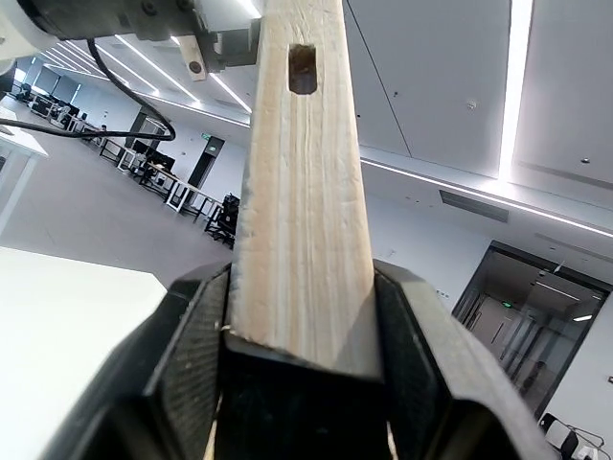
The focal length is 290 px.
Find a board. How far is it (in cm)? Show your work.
Pixel: (302, 192)
Edges: (242, 194), (362, 185)
Span in pixels = sqrt((362 - 242)^2 + (194 - 185)^2) = 120 px
True span ≈ 3.8 cm
Depth = focal length * true span / span in pixels = 290 * 3.8 / 120 = 9.2 cm
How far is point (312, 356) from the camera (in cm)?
7.2
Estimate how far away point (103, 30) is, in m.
0.15
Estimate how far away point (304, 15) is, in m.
0.12
